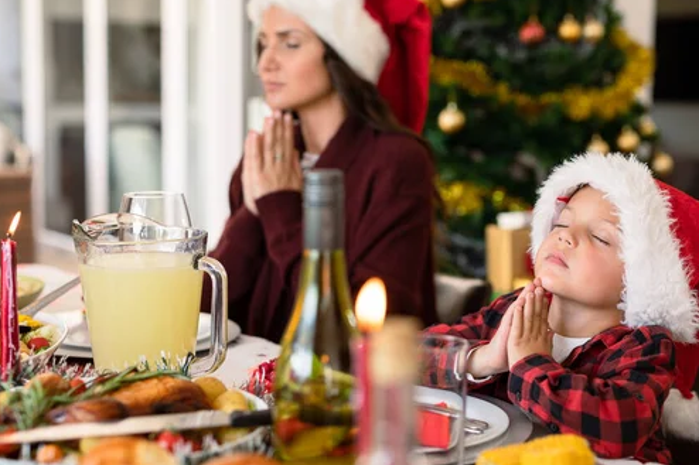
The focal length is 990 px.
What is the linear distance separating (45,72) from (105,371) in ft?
14.2

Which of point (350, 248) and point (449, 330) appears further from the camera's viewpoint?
point (350, 248)

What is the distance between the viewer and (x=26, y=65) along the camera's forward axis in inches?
200

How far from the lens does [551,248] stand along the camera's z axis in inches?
49.1

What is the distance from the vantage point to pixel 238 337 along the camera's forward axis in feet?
4.70

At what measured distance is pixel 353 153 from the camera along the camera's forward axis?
2088mm

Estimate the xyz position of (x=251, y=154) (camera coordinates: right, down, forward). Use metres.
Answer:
(-0.21, -0.16, 2.10)

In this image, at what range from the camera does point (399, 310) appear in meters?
1.89

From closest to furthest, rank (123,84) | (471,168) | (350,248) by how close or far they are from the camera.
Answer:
(350,248) < (471,168) < (123,84)

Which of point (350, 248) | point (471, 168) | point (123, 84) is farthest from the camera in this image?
point (123, 84)

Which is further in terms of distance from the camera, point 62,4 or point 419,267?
point 62,4

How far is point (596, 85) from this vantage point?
3.67 metres

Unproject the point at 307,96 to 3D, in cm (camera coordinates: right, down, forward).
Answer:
(-9, -29, 211)

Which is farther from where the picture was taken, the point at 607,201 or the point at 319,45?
the point at 319,45

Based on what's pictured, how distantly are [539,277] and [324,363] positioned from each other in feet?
1.70

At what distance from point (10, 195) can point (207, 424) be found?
3.49 metres

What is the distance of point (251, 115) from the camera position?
4.00m

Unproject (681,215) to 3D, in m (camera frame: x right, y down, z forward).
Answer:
(0.42, -0.02, 1.26)

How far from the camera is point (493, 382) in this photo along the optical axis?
4.11ft

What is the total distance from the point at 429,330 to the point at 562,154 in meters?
2.38

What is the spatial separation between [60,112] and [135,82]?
2.60 ft

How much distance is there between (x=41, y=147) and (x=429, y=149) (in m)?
3.56

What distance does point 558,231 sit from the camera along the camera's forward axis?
4.14 feet
